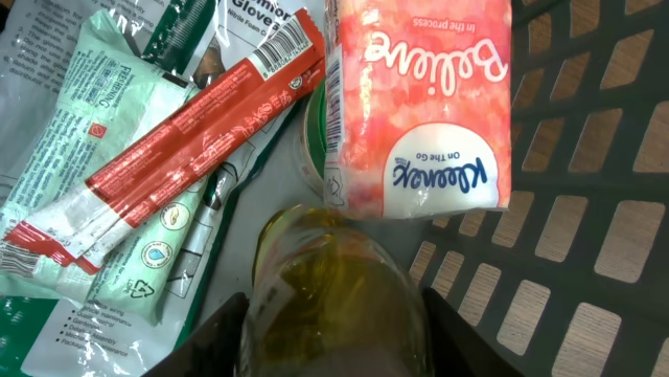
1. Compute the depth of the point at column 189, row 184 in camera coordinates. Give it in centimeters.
14.7 centimeters
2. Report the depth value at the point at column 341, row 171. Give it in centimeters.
9.7 centimeters
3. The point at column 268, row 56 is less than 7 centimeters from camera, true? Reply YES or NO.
NO
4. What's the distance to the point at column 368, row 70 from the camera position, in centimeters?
9.2 centimeters
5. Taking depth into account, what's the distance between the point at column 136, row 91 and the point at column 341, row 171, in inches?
4.1 inches
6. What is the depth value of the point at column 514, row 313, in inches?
4.9 inches
